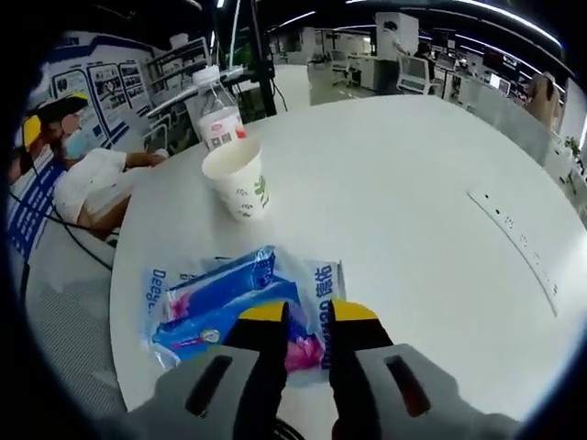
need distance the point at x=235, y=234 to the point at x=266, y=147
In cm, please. It's about 20.4 centimetres.
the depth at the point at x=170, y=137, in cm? Depth: 158.8 centimetres.
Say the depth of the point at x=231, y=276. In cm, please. Maybe 15.4 centimetres.
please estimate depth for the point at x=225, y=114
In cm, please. 19.4 centimetres, roughly.
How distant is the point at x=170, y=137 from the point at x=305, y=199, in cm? Close to 209.3 centimetres.
